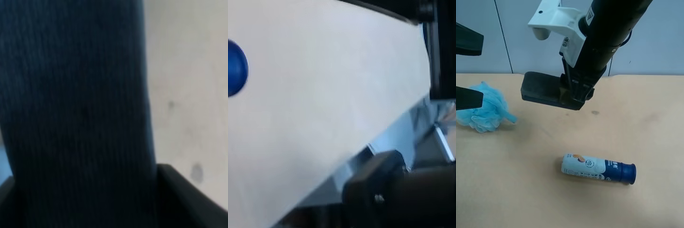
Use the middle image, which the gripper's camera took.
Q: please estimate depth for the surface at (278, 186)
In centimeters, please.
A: 55.6 cm
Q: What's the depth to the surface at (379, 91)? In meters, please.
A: 0.739 m
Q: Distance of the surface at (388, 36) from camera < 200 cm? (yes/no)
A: yes
